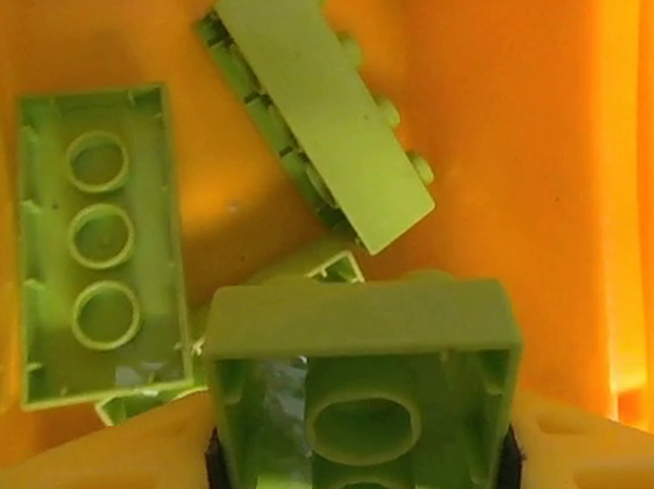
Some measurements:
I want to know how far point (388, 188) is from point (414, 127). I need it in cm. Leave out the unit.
3.7
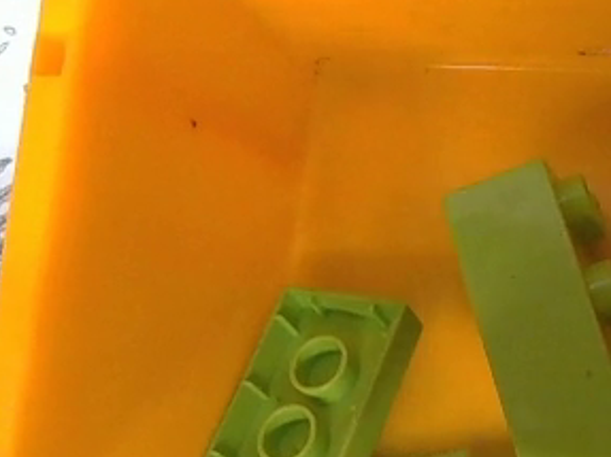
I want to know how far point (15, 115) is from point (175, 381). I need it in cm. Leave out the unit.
12.3
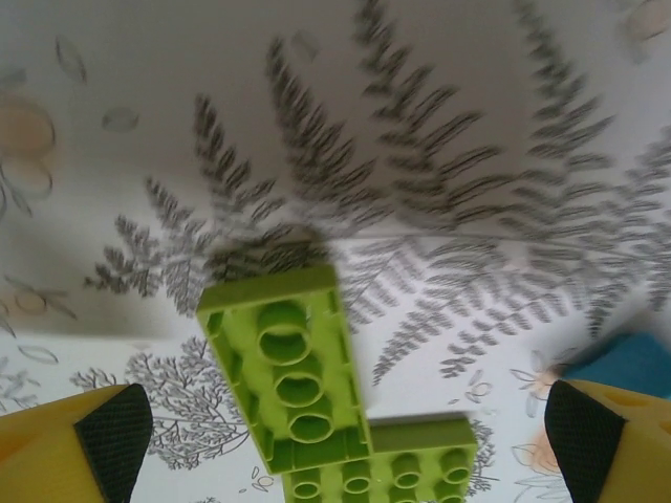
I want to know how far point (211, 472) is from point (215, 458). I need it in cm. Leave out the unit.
0.8
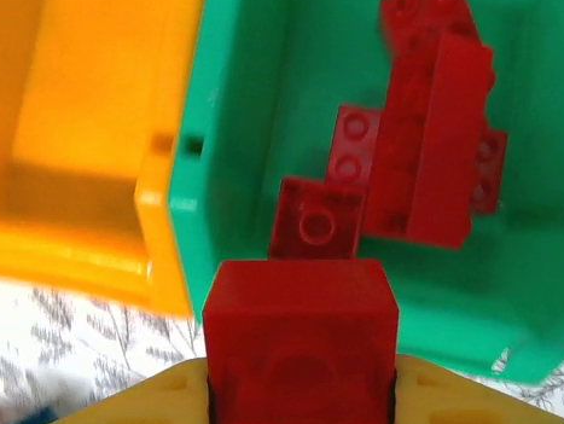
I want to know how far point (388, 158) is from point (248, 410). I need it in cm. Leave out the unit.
10.7
